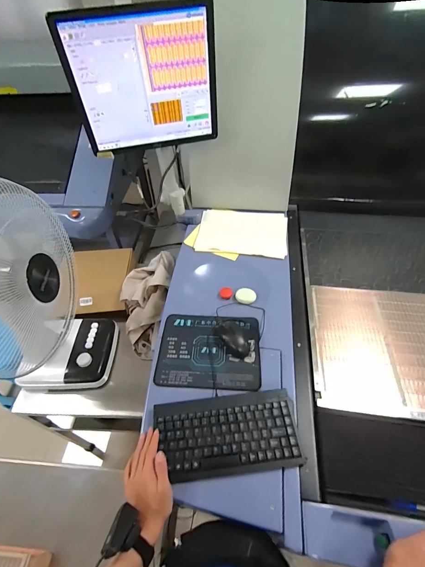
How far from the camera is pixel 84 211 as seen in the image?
4.701 ft

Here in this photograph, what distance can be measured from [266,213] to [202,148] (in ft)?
1.096

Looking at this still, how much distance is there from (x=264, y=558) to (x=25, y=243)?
3.067 feet

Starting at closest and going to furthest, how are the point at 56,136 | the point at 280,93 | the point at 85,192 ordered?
1. the point at 280,93
2. the point at 85,192
3. the point at 56,136

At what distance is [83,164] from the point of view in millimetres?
1480

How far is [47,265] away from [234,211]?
0.697 meters

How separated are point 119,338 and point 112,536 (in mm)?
687

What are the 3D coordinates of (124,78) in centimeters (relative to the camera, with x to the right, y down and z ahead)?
(-22.5, -52.3, 74.4)

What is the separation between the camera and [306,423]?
0.598m

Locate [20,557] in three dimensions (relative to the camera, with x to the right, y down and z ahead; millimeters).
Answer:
(-435, 623, 608)

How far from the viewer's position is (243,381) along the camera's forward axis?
0.662 metres

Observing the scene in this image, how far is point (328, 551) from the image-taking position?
18.72 inches

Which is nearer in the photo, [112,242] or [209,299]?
[209,299]

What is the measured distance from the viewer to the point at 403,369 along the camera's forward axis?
0.679m

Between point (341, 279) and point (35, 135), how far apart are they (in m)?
1.837

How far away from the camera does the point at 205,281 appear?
2.920ft

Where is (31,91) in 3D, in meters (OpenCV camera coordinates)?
(-0.971, -1.025, 1.548)

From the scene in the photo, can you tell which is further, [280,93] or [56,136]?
[56,136]

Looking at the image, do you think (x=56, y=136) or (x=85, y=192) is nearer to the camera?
(x=85, y=192)

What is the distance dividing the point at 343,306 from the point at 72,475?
0.904m

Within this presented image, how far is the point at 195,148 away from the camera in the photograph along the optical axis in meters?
1.009

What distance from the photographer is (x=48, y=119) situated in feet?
5.457

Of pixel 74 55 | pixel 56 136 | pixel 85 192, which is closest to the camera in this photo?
pixel 74 55
